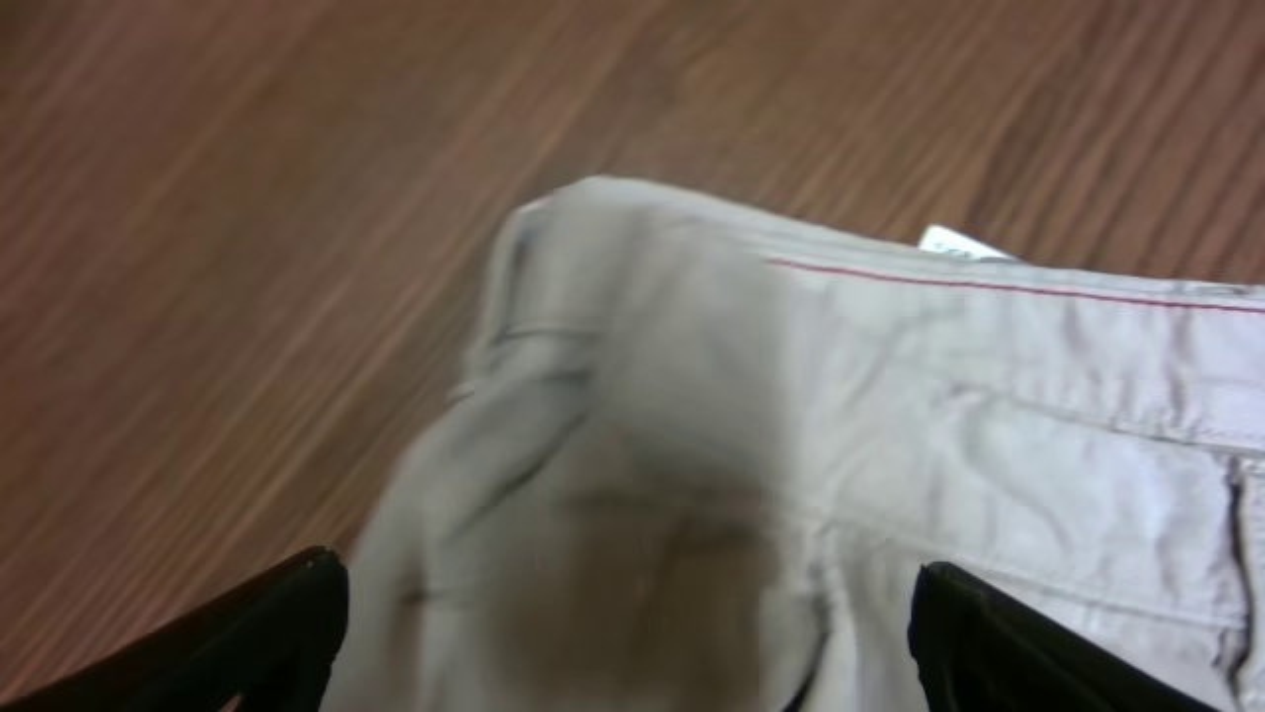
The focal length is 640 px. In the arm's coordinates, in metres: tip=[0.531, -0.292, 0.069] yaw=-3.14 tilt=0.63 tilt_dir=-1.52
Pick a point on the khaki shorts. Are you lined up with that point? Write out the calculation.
Khaki shorts: at (607, 485)
Spot straight below the gripper: (638, 545)
Error right in the picture ≈ -0.007 m
Error up in the picture ≈ 0.013 m
Picture right, in the arm's axes = (cos(yaw), sin(yaw)) = (cos(-3.14), sin(-3.14)) = (-1.000, -0.002)
Picture up, in the arm's axes = (-sin(yaw), cos(yaw)) = (0.002, -1.000)
Move = error right · picture right + error up · picture up = -0.007 · (-1.000, -0.002) + 0.013 · (0.002, -1.000) = (0.007, -0.013) m
Goal = tip + move = (0.531, -0.292) + (0.007, -0.013) = (0.538, -0.305) m
Length of the move = √(0.007² + (-0.013)²) = 0.015 m
Lined up (within 0.02 m)? 0.015 < 0.02, so yes
